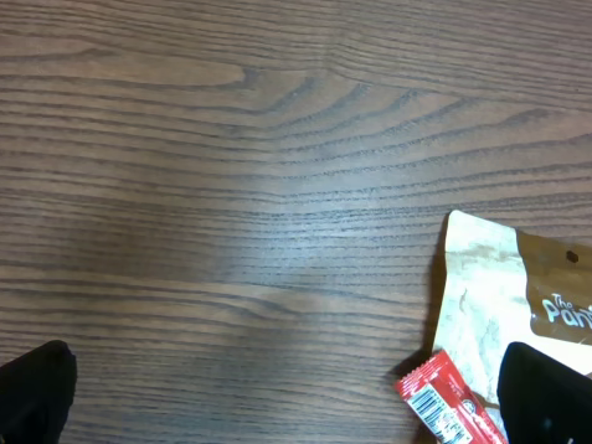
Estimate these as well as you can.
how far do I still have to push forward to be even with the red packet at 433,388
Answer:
3.2 inches
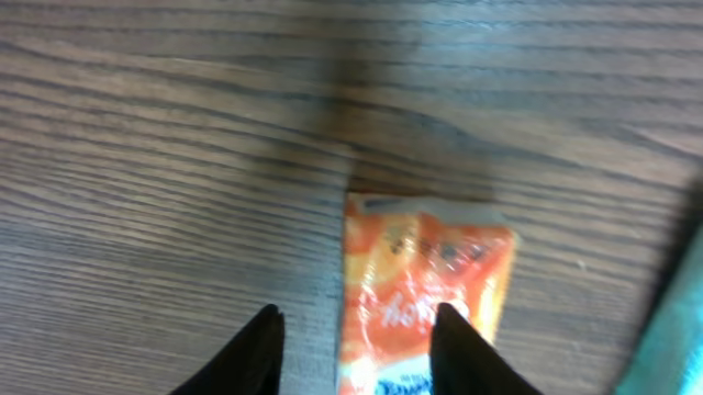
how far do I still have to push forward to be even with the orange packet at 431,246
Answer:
1.0 inches
